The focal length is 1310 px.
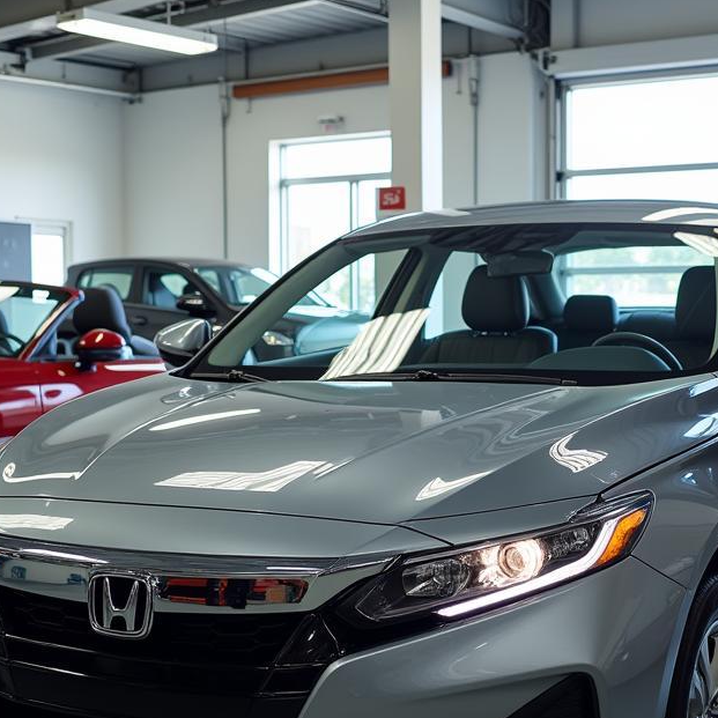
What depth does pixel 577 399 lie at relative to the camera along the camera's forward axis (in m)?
2.56

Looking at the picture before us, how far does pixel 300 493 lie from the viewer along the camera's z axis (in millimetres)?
2174

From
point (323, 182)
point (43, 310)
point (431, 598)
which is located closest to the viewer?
point (431, 598)

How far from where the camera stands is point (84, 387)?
5.96m

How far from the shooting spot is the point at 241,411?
8.92ft

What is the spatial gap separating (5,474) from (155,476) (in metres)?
0.38

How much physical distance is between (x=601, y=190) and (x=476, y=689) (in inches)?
407

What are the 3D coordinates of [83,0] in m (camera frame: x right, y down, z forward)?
(-2.26, -2.94, 11.07)

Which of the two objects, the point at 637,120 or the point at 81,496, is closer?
the point at 81,496

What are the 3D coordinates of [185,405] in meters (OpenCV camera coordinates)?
(-0.37, 0.10, 2.83)

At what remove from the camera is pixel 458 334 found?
10.4 feet

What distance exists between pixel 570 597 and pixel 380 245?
1702 mm

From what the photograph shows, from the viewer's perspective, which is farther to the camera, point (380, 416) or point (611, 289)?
point (611, 289)

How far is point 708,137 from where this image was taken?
37.2ft

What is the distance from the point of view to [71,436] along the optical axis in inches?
106

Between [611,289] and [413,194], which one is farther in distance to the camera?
[413,194]

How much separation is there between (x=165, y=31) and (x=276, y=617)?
10.1 m

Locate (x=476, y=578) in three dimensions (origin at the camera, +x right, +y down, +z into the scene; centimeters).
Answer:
(18, 34, 203)

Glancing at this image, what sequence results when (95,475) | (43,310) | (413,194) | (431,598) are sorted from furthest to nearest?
1. (413,194)
2. (43,310)
3. (95,475)
4. (431,598)

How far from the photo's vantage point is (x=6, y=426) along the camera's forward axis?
5.62m

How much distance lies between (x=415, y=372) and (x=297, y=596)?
1.06m

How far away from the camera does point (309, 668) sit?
1995mm

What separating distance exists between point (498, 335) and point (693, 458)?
804mm
